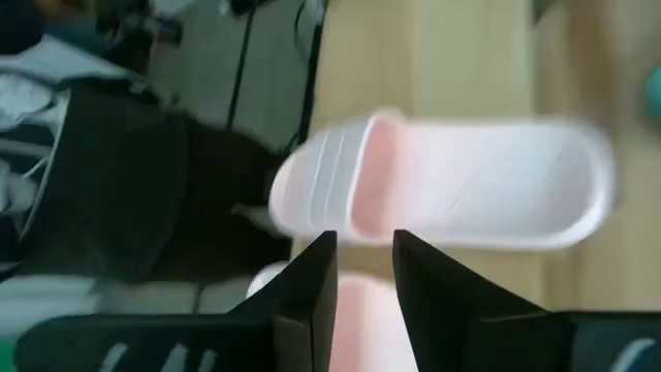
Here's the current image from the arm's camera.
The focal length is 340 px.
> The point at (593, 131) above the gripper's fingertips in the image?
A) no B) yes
B
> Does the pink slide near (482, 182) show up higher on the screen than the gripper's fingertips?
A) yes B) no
A
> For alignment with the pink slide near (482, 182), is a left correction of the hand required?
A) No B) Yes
A
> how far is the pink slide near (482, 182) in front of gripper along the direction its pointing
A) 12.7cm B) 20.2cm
A
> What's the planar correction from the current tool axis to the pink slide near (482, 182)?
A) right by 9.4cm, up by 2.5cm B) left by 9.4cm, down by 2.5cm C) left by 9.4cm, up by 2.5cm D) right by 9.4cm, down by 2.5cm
D
